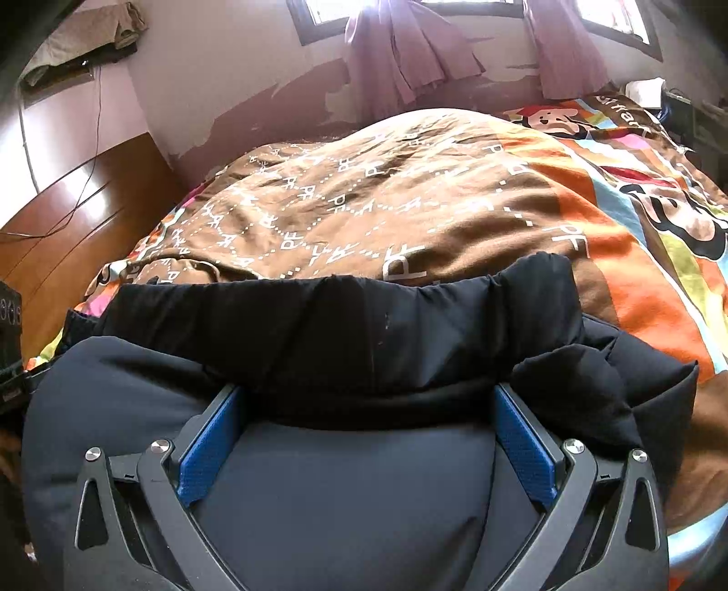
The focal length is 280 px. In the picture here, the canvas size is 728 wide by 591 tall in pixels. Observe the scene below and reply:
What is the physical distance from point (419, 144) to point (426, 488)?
0.373 m

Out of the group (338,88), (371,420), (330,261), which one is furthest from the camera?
(338,88)

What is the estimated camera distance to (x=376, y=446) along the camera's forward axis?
95 mm

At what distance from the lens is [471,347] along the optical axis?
0.322ft

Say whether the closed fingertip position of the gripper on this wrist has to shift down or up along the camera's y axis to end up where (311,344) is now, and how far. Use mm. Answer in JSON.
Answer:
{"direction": "up", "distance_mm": 23}

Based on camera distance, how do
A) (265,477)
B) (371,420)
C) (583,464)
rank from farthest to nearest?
(371,420) → (265,477) → (583,464)

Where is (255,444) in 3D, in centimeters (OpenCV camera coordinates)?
(-4.3, 5.4, 9.6)

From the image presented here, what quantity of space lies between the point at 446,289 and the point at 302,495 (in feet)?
0.301

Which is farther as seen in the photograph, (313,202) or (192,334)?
(313,202)

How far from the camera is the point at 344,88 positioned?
819 millimetres

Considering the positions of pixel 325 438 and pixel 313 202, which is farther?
pixel 313 202

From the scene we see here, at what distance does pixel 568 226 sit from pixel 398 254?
10.6cm

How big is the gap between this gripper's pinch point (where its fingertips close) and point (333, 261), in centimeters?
10.5

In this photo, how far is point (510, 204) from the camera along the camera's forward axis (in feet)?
0.514

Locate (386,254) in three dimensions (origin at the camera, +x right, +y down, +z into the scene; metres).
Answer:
(0.013, -0.033, 0.169)

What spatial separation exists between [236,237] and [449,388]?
330 mm

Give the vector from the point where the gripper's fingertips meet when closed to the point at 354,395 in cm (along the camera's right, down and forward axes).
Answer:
(-0.5, -0.4, -2.9)

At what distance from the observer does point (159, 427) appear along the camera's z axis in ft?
0.288

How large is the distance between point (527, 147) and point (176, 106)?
145.9 centimetres

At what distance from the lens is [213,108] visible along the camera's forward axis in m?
0.875

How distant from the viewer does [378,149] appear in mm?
358

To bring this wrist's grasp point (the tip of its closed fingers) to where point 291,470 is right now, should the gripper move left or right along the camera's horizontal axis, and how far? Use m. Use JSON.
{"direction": "left", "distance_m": 0.027}

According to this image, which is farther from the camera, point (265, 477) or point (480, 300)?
point (480, 300)

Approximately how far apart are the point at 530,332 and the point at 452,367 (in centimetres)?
3.4

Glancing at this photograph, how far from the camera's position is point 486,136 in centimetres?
26.9

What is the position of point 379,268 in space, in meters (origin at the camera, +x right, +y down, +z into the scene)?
(0.008, -0.022, 0.161)

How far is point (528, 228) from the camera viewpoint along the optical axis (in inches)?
5.38
